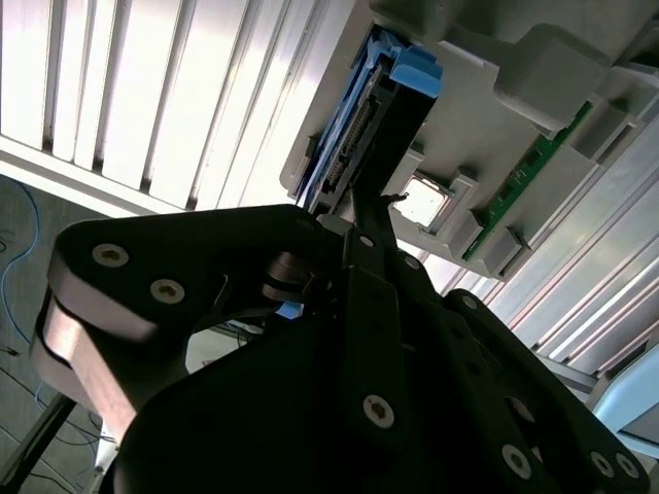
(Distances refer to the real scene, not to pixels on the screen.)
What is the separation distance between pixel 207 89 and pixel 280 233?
22.4cm

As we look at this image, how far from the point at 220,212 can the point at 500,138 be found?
9.68 inches

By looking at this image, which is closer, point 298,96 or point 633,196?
point 298,96

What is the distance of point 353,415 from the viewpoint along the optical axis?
6.2cm

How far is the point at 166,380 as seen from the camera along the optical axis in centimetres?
7.1

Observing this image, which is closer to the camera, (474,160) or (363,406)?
(363,406)

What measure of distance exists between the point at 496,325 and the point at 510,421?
0.04 metres

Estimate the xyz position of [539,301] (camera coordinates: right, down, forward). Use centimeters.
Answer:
(19.3, 5.2, 37.2)

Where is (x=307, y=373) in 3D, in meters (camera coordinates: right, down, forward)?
(-0.004, 0.024, 0.075)

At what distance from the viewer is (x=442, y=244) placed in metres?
0.33

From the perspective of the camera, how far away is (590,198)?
1.032 ft

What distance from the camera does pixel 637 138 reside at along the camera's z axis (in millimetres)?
289

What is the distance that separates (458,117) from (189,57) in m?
0.19

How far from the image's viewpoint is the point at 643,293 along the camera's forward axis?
0.36 metres

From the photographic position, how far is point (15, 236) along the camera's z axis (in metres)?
1.36

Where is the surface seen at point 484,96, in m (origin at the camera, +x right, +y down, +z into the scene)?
(0.105, -0.100, 0.273)

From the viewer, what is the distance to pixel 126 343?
7.3 cm

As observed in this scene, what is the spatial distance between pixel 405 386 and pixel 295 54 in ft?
0.84

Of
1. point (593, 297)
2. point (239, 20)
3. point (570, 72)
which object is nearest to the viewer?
point (570, 72)

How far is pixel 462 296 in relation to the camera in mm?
122

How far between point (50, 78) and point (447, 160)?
294 mm

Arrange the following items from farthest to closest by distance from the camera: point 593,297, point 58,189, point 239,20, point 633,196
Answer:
1. point 593,297
2. point 58,189
3. point 633,196
4. point 239,20
